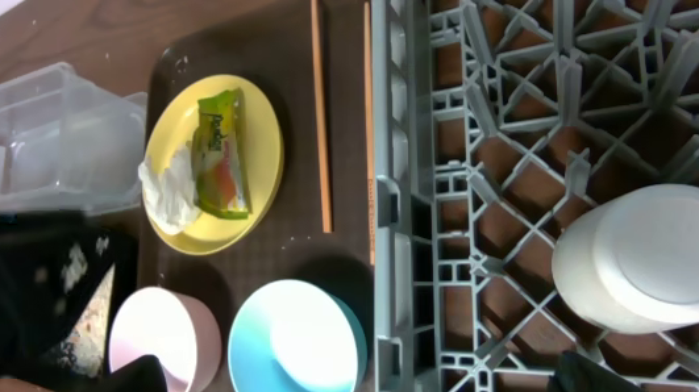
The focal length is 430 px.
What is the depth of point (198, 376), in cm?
38.5
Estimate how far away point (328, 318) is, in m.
0.36
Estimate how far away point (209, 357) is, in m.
0.40
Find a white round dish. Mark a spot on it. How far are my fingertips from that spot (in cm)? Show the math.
Where the fingertips would meet: at (349, 391), depth ≈ 9.5 cm
White round dish: at (670, 257), depth ≈ 16.9 cm
Ahead = object depth − fingertip depth = 16.9 − 9.5 = 7.4 cm
Right of the fingertips ≈ 12.8 cm
Down from the fingertips ≈ -2.6 cm
Distance = √(ahead² + right² + down²) = √(7.4² + 12.8² + (-2.6)²) = 15.0 cm
